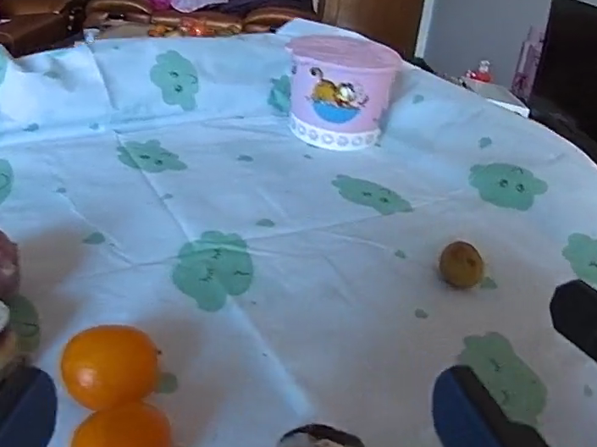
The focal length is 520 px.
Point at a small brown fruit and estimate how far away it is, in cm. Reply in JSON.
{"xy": [461, 265], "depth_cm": 28.5}
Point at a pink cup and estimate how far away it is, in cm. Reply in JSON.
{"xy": [339, 78], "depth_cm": 40.8}
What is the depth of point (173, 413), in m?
0.20
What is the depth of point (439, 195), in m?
0.39
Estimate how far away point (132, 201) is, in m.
0.33
